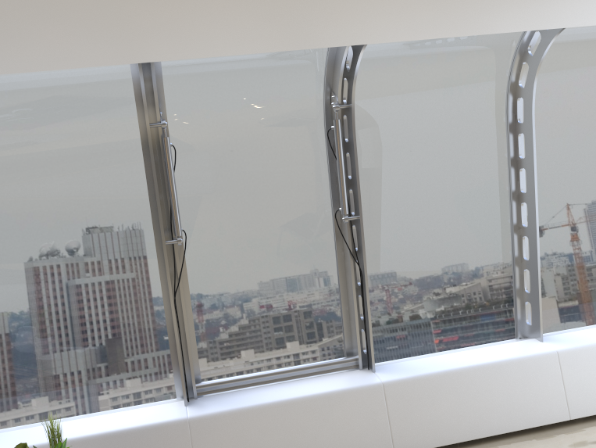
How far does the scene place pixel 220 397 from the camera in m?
5.46

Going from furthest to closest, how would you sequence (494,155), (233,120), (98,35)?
(494,155) > (233,120) > (98,35)

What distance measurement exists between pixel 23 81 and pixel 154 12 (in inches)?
68.7

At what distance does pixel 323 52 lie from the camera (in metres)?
5.26

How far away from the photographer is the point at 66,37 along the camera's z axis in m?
3.71

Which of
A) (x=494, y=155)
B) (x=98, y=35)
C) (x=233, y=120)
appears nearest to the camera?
(x=98, y=35)

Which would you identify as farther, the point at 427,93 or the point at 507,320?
the point at 507,320

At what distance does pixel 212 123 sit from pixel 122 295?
153 cm

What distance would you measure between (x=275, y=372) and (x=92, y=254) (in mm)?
1738

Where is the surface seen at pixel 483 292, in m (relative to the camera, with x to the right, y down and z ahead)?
(1.65, 0.61, 6.14)

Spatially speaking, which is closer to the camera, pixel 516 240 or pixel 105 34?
pixel 105 34

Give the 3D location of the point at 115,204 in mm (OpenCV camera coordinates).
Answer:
(-1415, -150, 5374)

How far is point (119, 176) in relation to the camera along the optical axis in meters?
5.35

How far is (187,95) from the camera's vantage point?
5.27 metres

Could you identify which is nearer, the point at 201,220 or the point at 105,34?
the point at 105,34

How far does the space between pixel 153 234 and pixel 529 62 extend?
332 cm

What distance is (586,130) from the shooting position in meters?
6.14

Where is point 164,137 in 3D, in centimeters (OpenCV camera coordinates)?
(-98, -64, 511)

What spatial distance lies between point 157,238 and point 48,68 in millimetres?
1734

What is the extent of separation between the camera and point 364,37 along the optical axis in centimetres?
436

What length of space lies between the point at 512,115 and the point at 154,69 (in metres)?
3.05

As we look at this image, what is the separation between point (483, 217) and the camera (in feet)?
19.8

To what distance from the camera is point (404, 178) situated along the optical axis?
19.2 feet
